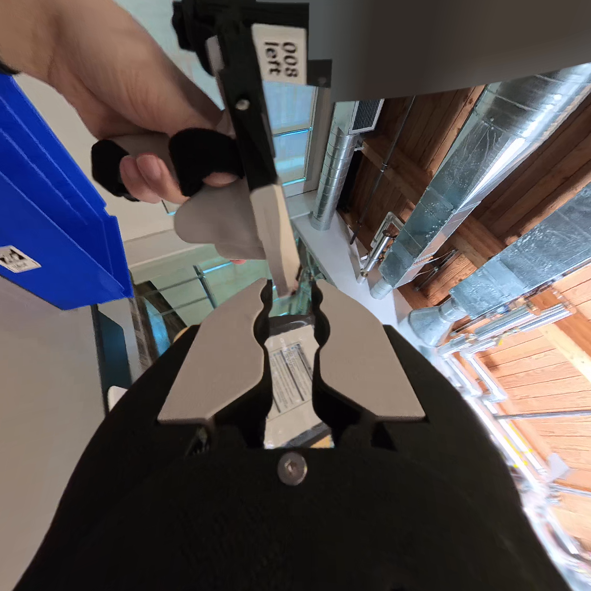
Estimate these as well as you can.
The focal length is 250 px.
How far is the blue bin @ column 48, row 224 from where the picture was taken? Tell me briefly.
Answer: About 0.275 meters from the camera.
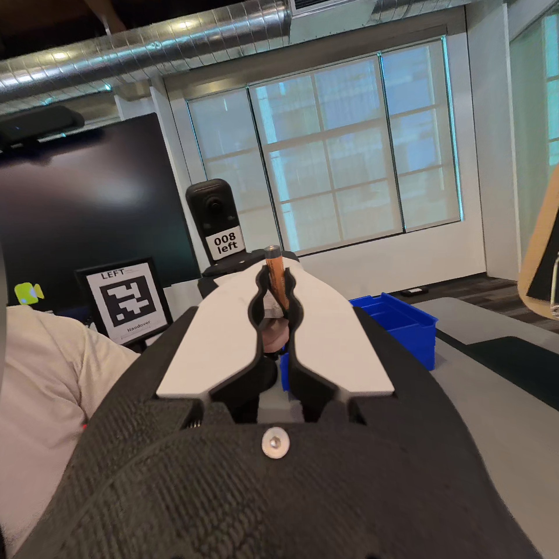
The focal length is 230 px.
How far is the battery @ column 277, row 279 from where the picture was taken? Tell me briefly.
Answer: About 0.137 meters from the camera.
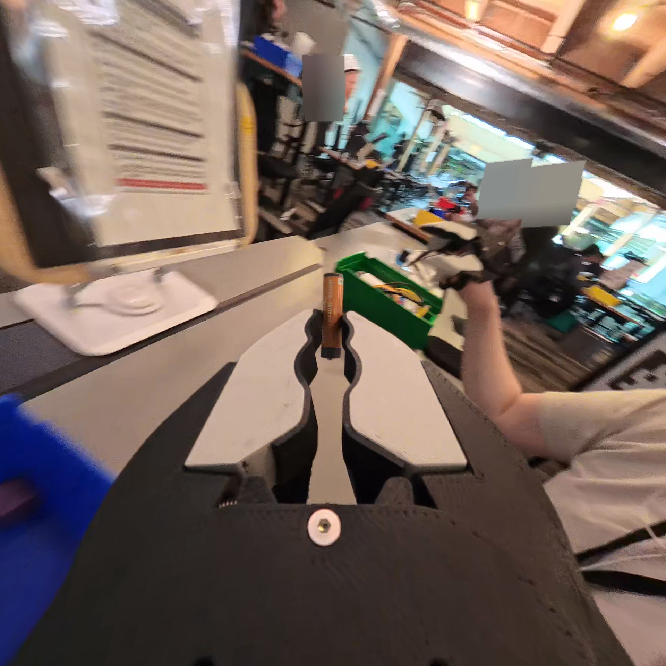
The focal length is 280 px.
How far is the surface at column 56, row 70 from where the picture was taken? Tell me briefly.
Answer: About 0.230 meters from the camera.
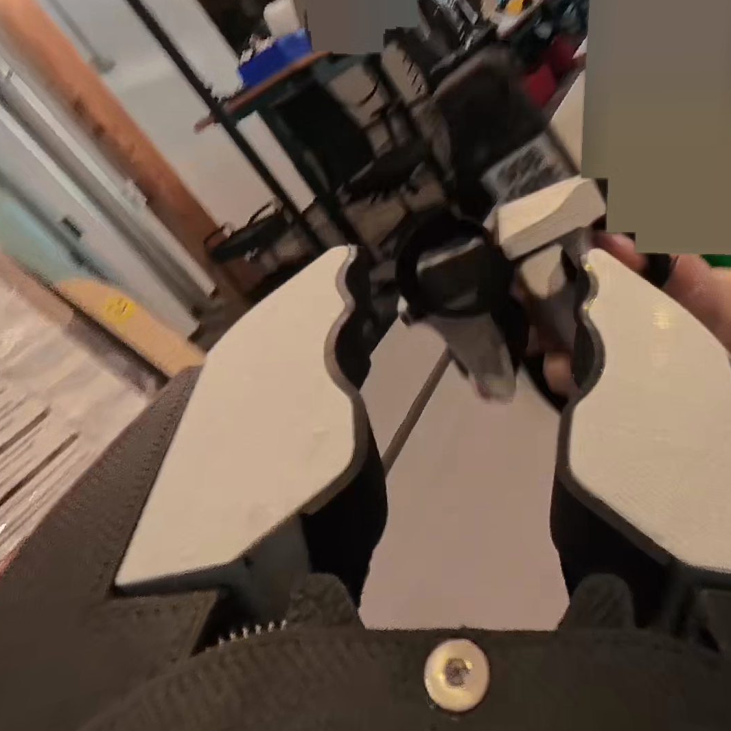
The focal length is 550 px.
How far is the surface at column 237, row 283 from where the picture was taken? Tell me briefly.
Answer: About 3.256 meters from the camera.
